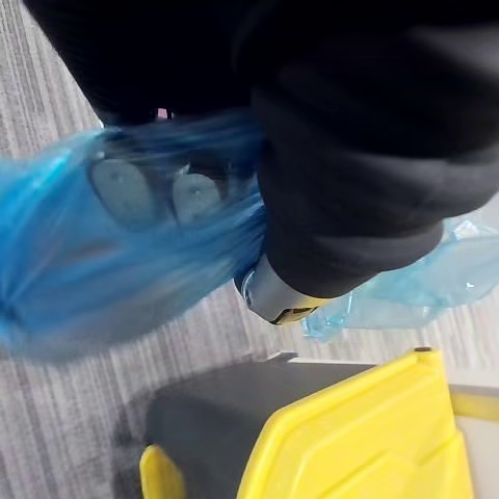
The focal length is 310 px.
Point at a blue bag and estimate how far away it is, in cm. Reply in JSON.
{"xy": [90, 260], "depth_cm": 8.0}
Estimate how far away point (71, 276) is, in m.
0.08
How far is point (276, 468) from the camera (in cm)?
25.1
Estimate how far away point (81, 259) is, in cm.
7.9
